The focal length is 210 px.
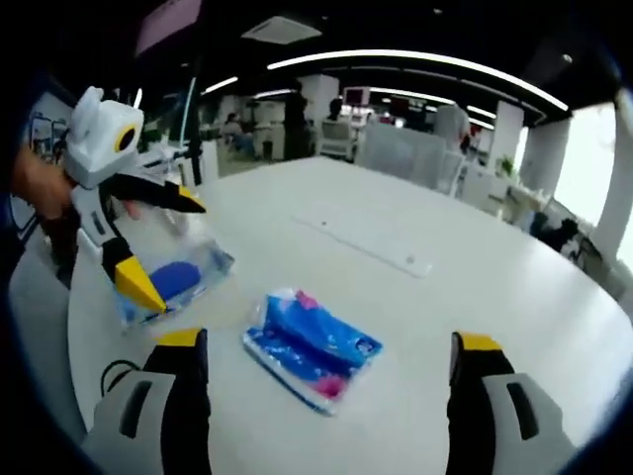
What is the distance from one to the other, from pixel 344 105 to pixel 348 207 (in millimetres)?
3350

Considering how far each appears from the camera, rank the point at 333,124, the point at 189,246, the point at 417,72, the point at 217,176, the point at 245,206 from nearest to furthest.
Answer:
the point at 189,246, the point at 245,206, the point at 217,176, the point at 333,124, the point at 417,72

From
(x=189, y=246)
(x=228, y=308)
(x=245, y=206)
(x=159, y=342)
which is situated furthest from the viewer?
(x=245, y=206)

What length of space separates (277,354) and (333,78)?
19.677 feet

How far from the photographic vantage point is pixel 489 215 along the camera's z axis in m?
0.652

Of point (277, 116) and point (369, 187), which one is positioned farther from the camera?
point (277, 116)

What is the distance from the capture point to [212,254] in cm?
31.7

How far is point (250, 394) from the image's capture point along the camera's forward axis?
6.31 inches

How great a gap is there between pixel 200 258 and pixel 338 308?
24.0 cm

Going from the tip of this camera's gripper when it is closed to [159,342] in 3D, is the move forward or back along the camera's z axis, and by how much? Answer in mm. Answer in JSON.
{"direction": "back", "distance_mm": 64}

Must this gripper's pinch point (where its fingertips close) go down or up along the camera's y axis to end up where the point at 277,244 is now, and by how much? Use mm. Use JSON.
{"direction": "up", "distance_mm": 47}

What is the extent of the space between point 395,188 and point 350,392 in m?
0.696

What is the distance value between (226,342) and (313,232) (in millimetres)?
277

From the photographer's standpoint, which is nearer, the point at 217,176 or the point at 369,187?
the point at 369,187

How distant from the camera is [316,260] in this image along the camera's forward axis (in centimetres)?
35.3

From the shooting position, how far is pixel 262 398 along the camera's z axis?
0.523 feet

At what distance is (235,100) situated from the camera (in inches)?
166.70

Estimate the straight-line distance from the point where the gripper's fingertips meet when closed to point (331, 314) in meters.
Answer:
0.141

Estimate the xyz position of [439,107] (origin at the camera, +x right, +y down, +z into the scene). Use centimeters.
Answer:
(136.3, -160.2, 187.3)

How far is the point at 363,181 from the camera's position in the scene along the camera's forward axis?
761mm

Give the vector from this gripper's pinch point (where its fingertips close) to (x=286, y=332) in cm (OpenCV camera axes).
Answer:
(-5.4, 4.3, 8.0)

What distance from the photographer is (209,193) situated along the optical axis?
578mm

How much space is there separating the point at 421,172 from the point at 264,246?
0.992 metres

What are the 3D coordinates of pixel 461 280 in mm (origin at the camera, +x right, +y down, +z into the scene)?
(253, 75, 330)

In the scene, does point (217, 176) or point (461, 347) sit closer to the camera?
point (461, 347)

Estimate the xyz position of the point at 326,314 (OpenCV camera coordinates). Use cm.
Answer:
(0.1, 9.1, 24.8)

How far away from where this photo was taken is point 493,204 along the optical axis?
10.732 ft
